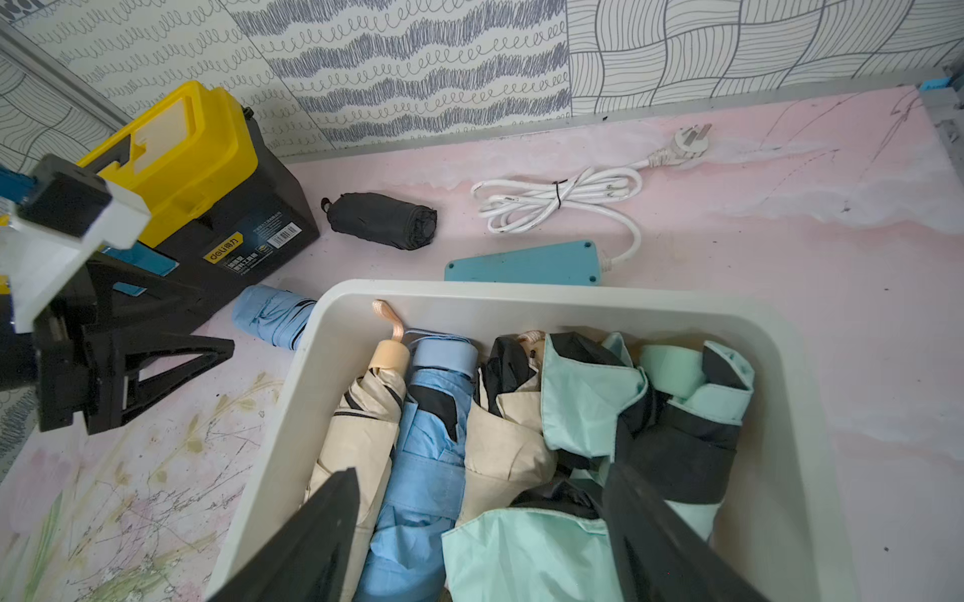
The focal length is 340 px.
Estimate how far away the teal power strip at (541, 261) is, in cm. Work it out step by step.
Physical span ≈ 14.3 cm
Endpoints: (461, 259), (599, 263)
Span in the image = sqrt((599 - 461)^2 + (263 - 259)^2) = 138 px
Depth = focal length * physical span / span in the image = 340 * 14.3 / 138 = 35.2 cm
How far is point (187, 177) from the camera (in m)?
0.36
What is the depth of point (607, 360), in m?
0.20
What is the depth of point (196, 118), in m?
0.37
